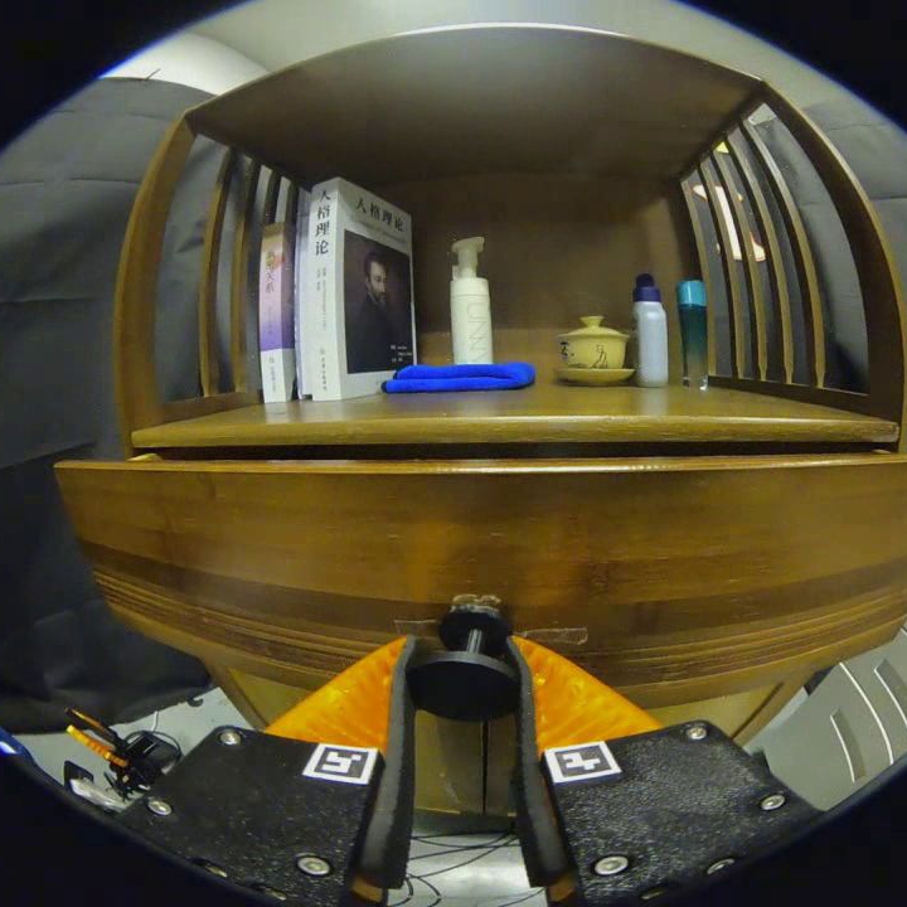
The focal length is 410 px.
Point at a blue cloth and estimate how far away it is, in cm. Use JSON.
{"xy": [505, 376], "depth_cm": 37.6}
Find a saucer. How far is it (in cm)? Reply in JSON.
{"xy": [583, 376], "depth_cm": 39.3}
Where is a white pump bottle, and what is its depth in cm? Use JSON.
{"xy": [466, 294], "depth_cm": 40.7}
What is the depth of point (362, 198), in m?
0.338
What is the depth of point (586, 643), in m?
0.143
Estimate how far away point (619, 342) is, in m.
0.381
